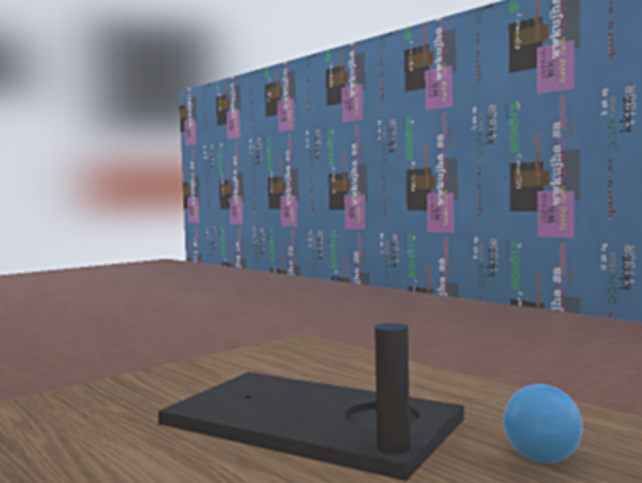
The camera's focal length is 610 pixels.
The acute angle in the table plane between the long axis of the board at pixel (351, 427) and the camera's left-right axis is 31 deg.
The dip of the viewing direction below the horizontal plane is 5 deg.
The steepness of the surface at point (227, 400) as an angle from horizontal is 0 deg.
